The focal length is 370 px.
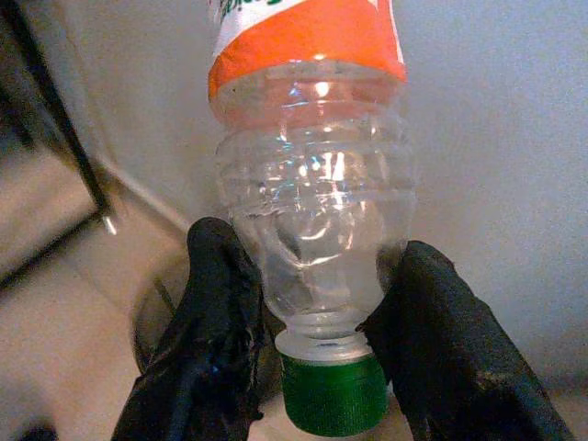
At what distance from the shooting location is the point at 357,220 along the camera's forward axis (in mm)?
74

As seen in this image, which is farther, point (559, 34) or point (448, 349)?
point (559, 34)

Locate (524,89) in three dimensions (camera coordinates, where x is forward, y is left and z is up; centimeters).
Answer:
(24.3, -14.9, 8.3)

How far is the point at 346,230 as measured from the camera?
7.4 cm

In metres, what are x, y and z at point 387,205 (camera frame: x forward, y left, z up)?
(0.076, -0.019, 0.002)

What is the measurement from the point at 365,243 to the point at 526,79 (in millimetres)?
229

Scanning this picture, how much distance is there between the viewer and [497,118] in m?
0.265

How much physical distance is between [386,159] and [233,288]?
0.040 metres

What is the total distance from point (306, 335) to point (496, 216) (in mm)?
296

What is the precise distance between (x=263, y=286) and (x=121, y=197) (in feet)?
2.810

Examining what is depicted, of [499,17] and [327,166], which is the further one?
[499,17]

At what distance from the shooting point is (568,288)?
328 mm

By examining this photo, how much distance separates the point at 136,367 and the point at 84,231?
314 millimetres

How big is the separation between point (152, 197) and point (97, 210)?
0.123 metres

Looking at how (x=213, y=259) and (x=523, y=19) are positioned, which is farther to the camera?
(x=523, y=19)

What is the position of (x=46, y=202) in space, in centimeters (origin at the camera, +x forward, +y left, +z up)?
(79.2, 52.7, 3.1)

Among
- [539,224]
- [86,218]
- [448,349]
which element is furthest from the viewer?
[86,218]

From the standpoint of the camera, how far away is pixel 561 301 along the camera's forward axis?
34.2cm

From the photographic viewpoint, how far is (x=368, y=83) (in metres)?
0.073

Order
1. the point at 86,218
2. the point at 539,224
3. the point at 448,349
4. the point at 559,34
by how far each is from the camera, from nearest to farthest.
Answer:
the point at 448,349 → the point at 559,34 → the point at 539,224 → the point at 86,218

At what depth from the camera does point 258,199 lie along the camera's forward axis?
7.5 centimetres

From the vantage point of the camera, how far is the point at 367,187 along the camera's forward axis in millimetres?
74

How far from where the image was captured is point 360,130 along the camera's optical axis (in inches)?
2.89
